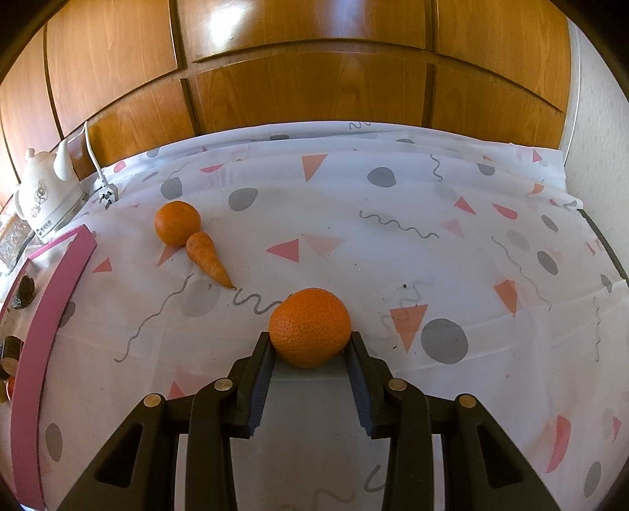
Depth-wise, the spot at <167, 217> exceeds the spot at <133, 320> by 1.3 in.
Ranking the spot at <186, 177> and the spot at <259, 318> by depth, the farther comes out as the spot at <186, 177>.
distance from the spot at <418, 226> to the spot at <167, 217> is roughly 8.0 in
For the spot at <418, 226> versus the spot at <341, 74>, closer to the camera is the spot at <418, 226>.
